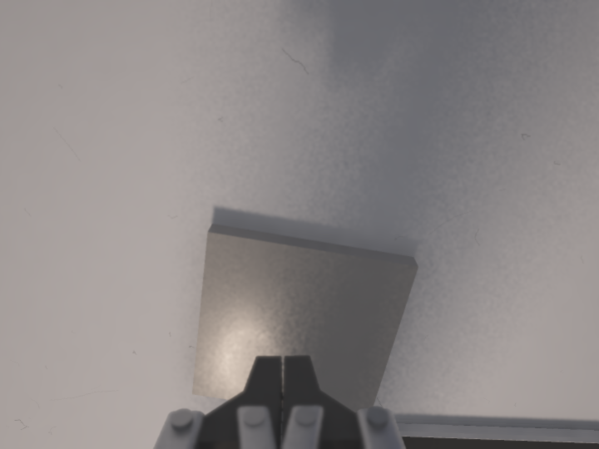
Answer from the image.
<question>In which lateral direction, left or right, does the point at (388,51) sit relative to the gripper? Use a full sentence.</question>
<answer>Measured against the claw, the point at (388,51) lies right.</answer>
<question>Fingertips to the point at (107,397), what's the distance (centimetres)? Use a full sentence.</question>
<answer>The Euclidean distance from the gripper fingertips to the point at (107,397) is 15.5 centimetres.</answer>
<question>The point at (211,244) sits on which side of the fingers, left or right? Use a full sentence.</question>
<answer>To grasp the point at (211,244), the jaws have to slide left.</answer>
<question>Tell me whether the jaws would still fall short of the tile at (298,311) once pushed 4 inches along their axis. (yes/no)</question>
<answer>no</answer>
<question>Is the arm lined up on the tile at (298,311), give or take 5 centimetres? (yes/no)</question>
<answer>yes</answer>
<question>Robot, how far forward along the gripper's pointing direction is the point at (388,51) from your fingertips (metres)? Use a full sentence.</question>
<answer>Ignoring sideways offset, the point at (388,51) is ahead of the fingertips along the approach axis by 0.077 metres.</answer>
